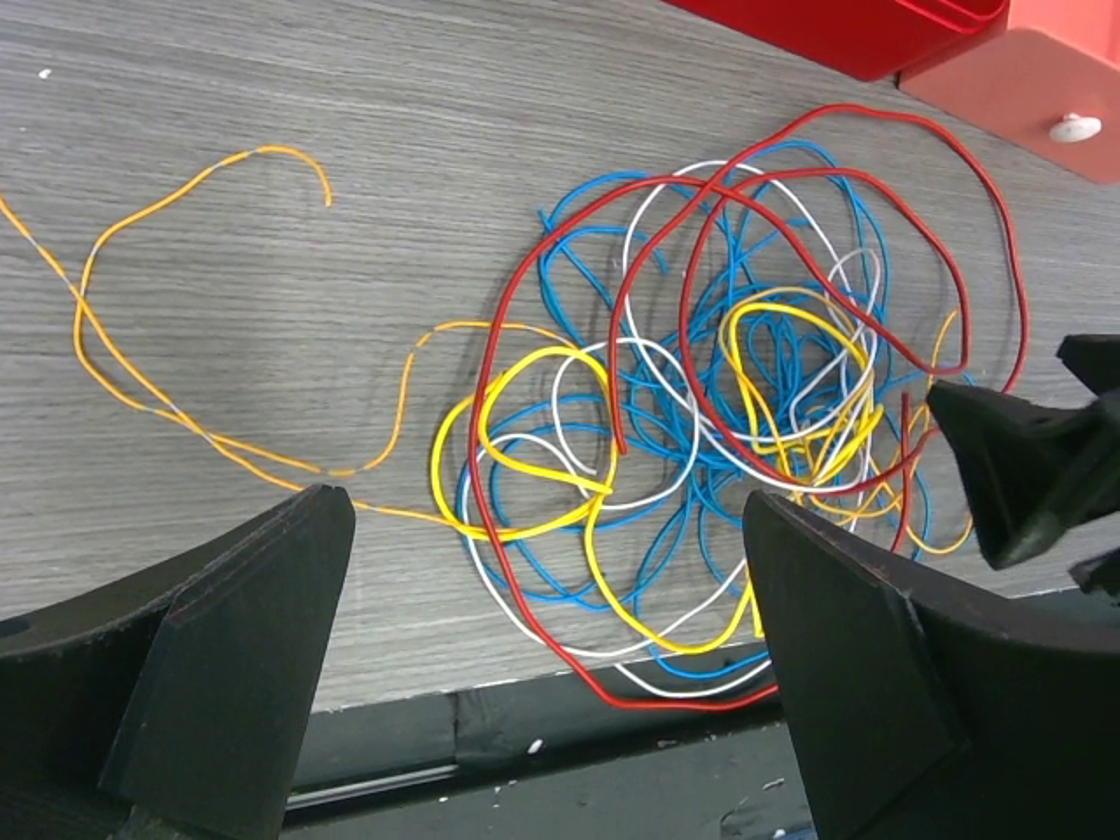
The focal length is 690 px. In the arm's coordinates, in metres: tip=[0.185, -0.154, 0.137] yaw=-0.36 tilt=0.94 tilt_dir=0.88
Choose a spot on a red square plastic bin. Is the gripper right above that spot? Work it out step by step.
Red square plastic bin: pixel (865, 39)
Where the gripper would land: (419, 468)
Offset right in the picture ≈ 0.190 m
Offset up in the picture ≈ 0.188 m
Picture right, in the arm's axes = (cos(yaw), sin(yaw)) = (cos(-0.36), sin(-0.36)) = (0.936, -0.352)
Picture up, in the arm's axes = (-sin(yaw), cos(yaw)) = (0.352, 0.936)
Move = offset right · picture right + offset up · picture up = 0.190 · (0.936, -0.352) + 0.188 · (0.352, 0.936) = (0.244, 0.109) m
Goal = tip + move = (0.185, -0.154) + (0.244, 0.109) = (0.429, -0.045) m
Distance to move = √(0.244² + 0.109²) = 0.267 m
Lined up (within 0.02 m)? 0.267 ≥ 0.02, so no
